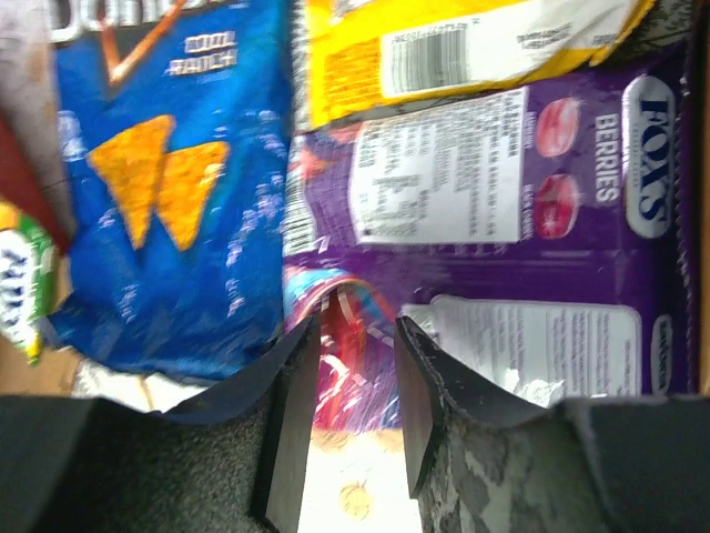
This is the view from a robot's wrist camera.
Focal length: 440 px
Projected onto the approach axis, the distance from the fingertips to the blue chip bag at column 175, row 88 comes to 0.12 m.
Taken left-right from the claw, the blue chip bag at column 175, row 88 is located 0.09 m left.
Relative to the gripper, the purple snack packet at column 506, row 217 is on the right.
